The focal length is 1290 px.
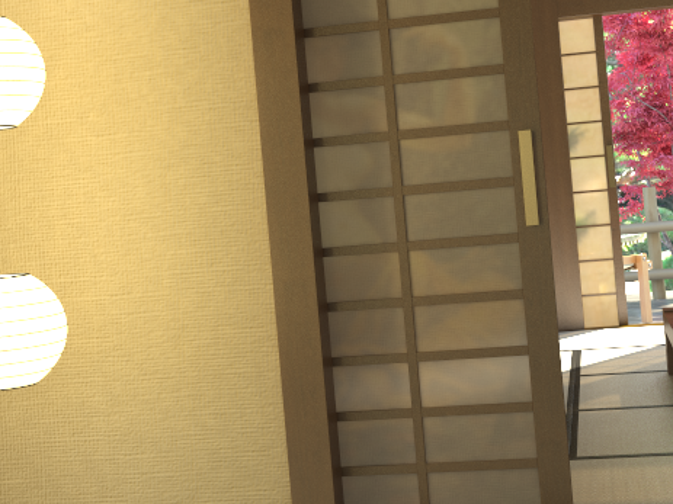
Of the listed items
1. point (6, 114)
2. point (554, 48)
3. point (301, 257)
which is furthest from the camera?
point (554, 48)

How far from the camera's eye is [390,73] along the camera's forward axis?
414 centimetres

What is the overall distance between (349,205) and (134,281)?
0.74 m

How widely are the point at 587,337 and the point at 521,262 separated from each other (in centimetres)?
478

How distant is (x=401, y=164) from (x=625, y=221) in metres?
11.6

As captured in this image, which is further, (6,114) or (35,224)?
(35,224)

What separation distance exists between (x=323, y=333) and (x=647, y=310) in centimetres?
640

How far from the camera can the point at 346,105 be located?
4184 mm

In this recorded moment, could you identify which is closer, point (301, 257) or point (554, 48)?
point (301, 257)

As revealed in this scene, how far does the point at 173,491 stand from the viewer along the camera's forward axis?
13.9ft

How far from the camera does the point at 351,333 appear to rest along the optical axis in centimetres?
423

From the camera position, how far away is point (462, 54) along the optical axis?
13.5ft

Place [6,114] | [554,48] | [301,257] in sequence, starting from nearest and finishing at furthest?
[6,114]
[301,257]
[554,48]

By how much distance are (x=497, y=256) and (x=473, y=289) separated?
5.3 inches

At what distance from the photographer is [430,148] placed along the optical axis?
414cm

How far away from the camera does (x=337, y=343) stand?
4244 mm

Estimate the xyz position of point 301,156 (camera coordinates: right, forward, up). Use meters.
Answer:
(-0.11, 4.04, 0.30)

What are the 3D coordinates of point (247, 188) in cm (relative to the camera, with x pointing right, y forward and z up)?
(-28, 413, 21)

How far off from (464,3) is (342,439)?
1.47 meters

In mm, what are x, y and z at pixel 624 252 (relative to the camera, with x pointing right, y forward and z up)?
(3418, 15278, 2)

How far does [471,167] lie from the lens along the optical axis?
4.12 meters

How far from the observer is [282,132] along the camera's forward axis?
13.3ft

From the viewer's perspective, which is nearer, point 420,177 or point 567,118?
point 420,177
